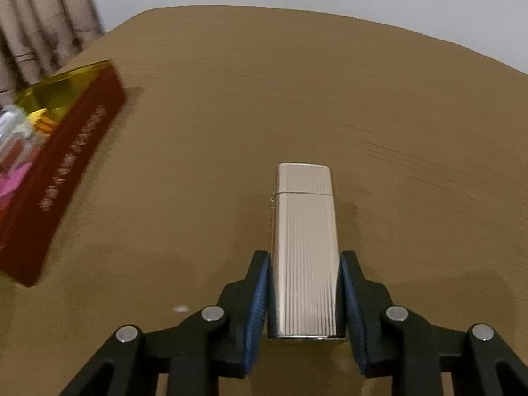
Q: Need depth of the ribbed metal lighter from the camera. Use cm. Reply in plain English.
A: Maybe 11.4 cm.
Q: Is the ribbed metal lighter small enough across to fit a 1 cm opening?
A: No
